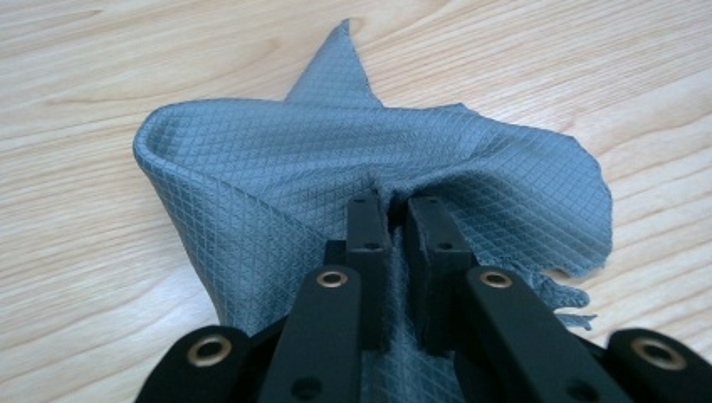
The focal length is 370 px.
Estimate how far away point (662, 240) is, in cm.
11.8
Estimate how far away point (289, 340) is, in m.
0.055
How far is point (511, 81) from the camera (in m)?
0.154
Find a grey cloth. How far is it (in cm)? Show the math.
Position in the image: (257, 165)
Edges: (156, 189), (586, 154)
Size in pixels = √((586 − 156)² + (189 − 154)²) = 431 px
Real size ≈ 12.6 cm
Distance from the camera = focal length × real size / size in pixels = 370 × 12.6 / 431 = 10.8 cm
